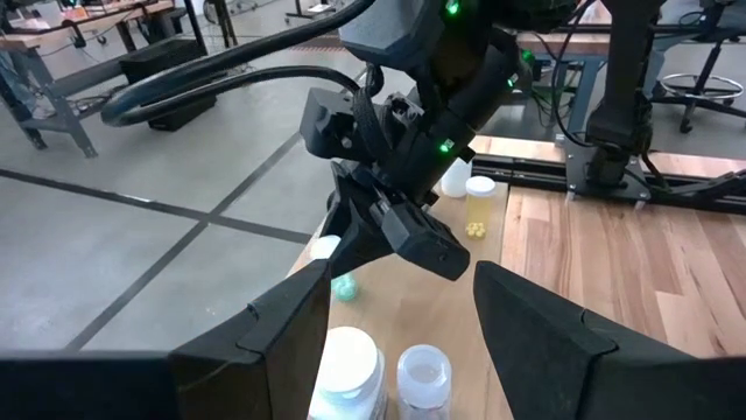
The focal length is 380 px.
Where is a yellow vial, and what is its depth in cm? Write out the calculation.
Position in the image: (480, 186)
Opposite edges: (481, 176), (481, 238)
Size in the image = 238 − 176 = 62 px
Physical size ≈ 6.5 cm
Depth = focal length × physical size / size in the image = 380 × 6.5 / 62 = 39.8 cm
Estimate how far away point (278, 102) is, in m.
3.33
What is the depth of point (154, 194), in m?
2.31
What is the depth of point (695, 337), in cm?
44.1
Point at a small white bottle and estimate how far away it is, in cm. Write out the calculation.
Position in the image: (423, 369)
Opposite edges: (398, 382), (450, 382)
Size in the image = 450 − 398 = 52 px
Physical size ≈ 3.1 cm
Depth = focal length × physical size / size in the image = 380 × 3.1 / 52 = 22.7 cm
